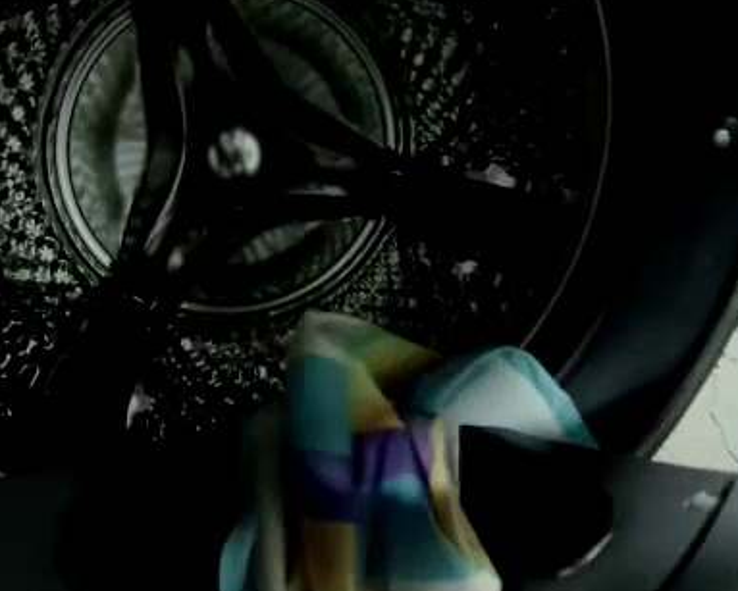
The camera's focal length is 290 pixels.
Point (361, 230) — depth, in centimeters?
It's roughly 47.5 centimeters from the lens.
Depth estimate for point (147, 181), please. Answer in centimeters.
Point (147, 181) sits about 30.4 centimeters away.
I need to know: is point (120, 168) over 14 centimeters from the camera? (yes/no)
yes
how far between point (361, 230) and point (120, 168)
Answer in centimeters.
My estimate is 36.2 centimeters.
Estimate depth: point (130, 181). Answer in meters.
Approximately 0.295 meters.
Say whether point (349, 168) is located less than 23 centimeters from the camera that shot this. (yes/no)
no
